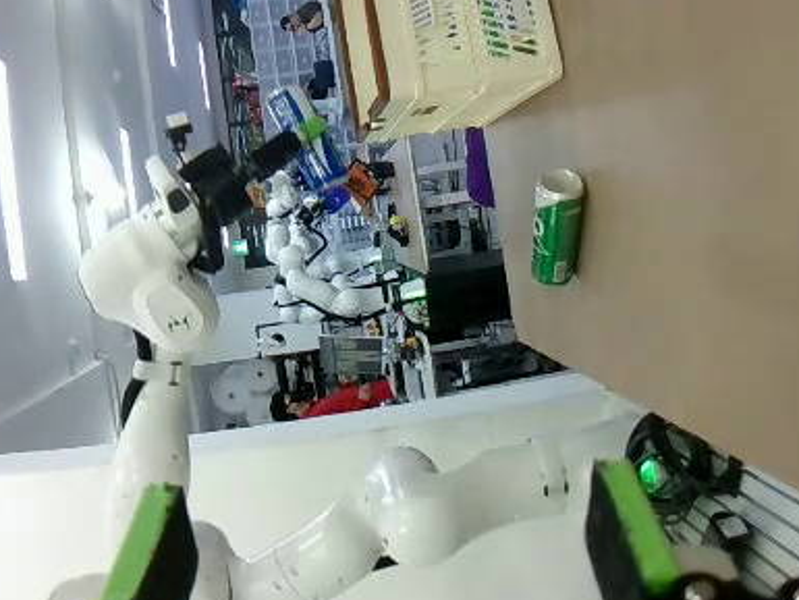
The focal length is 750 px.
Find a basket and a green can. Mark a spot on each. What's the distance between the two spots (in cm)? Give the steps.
Basket: pixel (447, 3), depth ≈ 77.1 cm
Green can: pixel (559, 227), depth ≈ 79.6 cm
Offset in the image plane ≈ 27.2 cm
Depth offset = 79.6 − 77.1 = 2.5 cm
Distance = √(offset in the image plane² + depth offset²) = √(27.2² + 2.5²) = 27.3 cm
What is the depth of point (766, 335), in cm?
46.3
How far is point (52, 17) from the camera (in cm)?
361.3
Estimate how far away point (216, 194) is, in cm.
87.0
